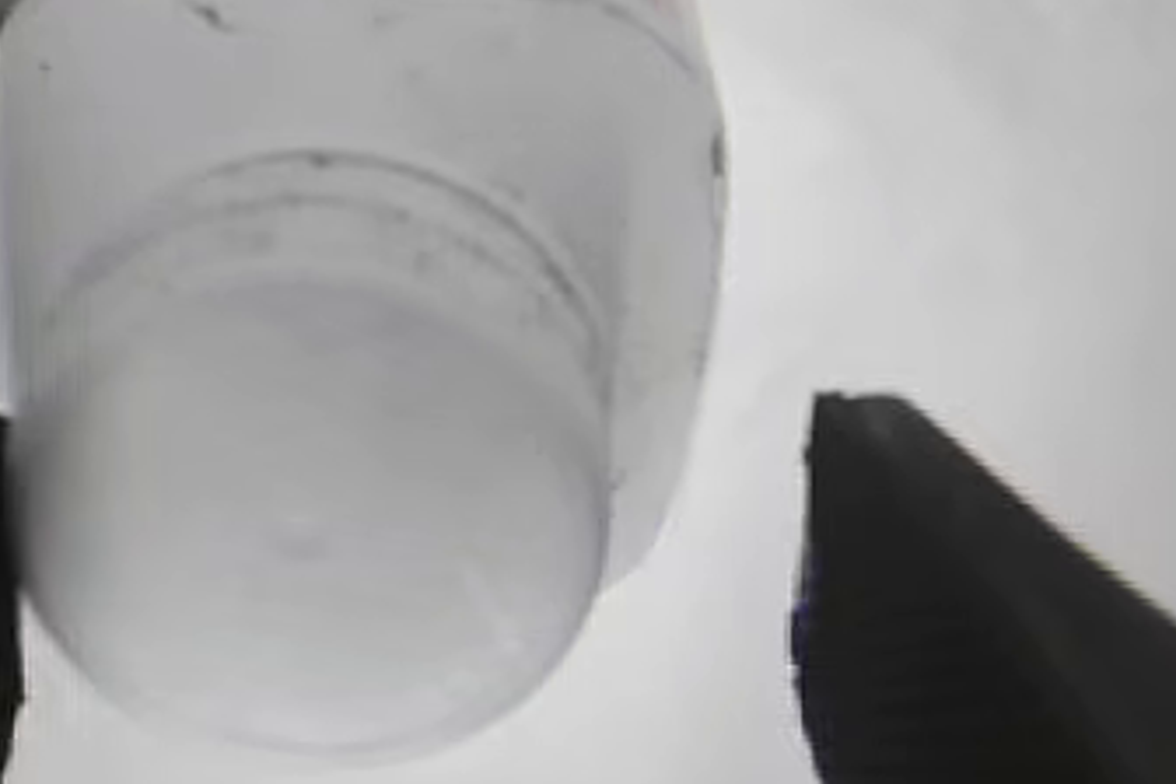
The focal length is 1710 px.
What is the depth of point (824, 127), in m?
0.225
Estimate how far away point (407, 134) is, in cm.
11.7
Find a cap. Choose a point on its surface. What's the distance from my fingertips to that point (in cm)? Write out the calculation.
Where the fingertips would meet: pixel (415, 531), depth ≈ 12.1 cm
Cap: pixel (302, 516), depth ≈ 10.5 cm
Forward = object depth − fingertip depth = 10.5 − 12.1 = -1.6 cm
Right of the fingertips ≈ -0.7 cm
Down from the fingertips ≈ -0.4 cm
Total distance = √(forward² + right² + down²) = √((-1.6)² + (-0.7)² + (-0.4)²) = 1.8 cm
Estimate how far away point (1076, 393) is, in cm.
23.8
